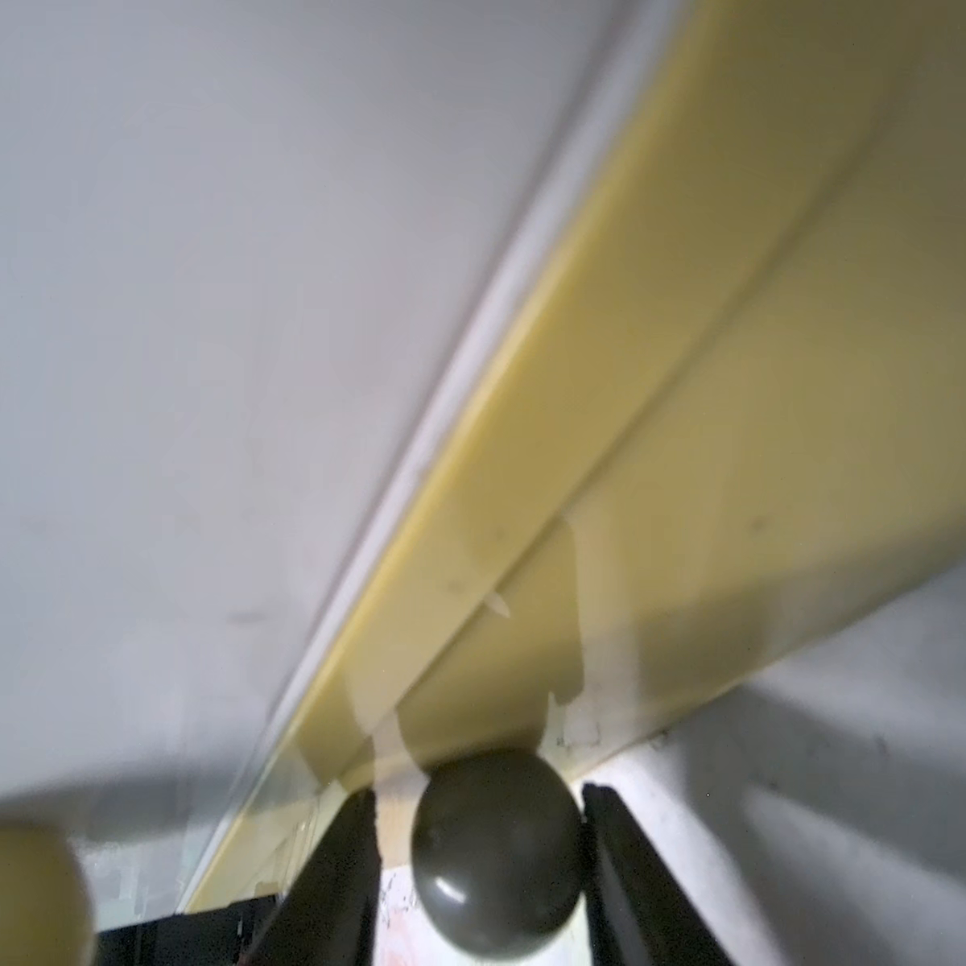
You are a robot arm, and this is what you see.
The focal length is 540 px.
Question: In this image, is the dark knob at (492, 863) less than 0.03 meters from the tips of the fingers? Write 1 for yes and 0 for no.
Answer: 1

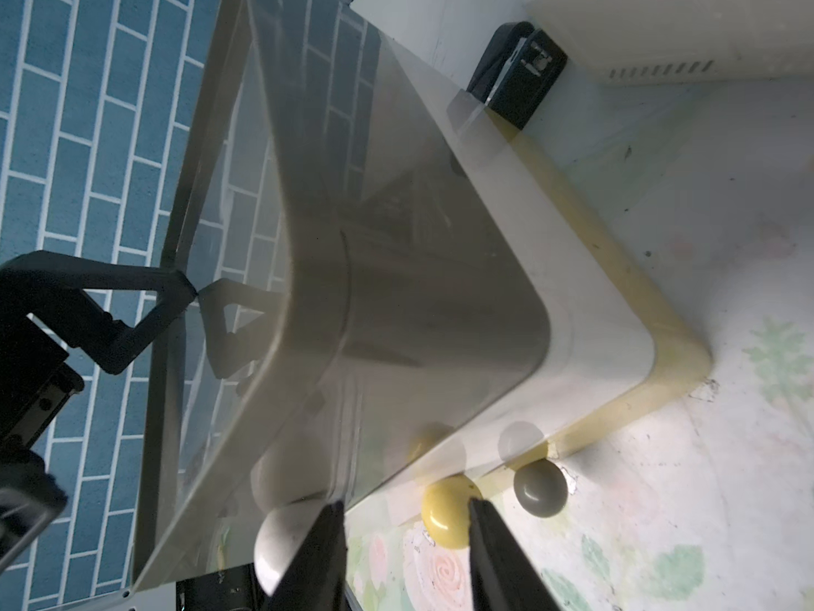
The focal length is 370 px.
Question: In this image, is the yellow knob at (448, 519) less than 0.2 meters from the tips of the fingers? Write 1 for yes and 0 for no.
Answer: 1

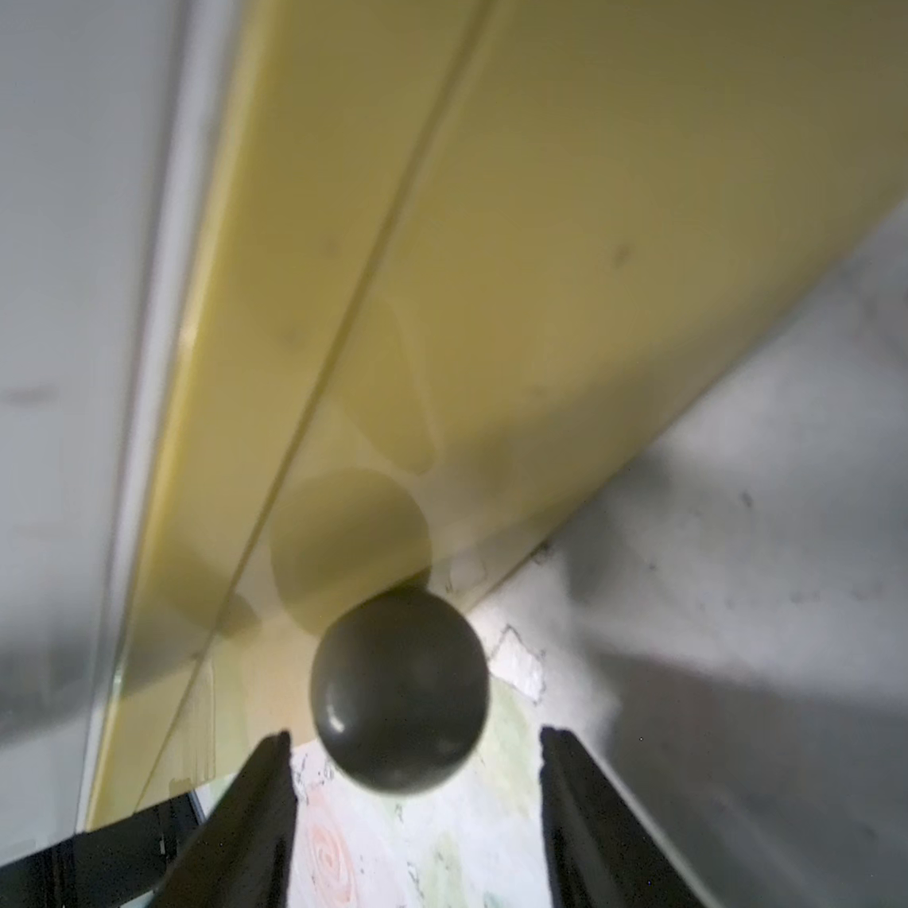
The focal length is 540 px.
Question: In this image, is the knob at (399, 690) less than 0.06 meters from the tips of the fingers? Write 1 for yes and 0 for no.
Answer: 1

